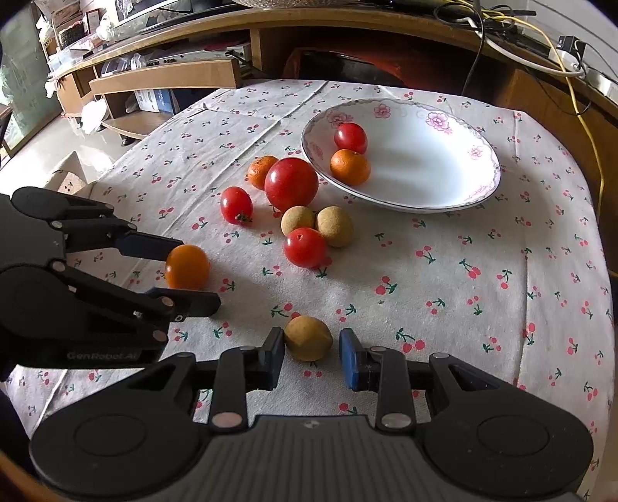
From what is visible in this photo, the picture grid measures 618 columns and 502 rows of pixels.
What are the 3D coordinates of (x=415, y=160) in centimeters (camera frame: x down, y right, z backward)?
(-10.5, 10.2, -25.6)

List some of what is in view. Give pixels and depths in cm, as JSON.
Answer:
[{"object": "tan longan", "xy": [308, 338], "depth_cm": 13.7}]

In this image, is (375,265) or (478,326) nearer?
(478,326)

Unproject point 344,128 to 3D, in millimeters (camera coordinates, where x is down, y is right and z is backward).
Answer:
(-130, 31, -245)

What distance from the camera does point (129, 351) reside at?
0.103 meters

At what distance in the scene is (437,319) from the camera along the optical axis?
0.172 metres

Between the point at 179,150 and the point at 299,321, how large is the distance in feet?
0.924

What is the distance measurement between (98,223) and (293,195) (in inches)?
5.51

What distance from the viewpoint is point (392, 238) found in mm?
212

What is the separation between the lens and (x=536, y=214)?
214 millimetres

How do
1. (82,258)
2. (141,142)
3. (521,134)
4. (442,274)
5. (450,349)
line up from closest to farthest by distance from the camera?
(450,349)
(442,274)
(82,258)
(521,134)
(141,142)

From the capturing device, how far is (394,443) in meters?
0.049

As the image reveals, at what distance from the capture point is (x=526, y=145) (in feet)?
0.879

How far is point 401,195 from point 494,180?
3.33 inches

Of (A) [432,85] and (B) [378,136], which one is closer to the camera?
(B) [378,136]

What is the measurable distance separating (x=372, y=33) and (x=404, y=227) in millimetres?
458

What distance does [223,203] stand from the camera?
219mm

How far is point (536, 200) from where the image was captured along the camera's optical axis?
0.224 meters
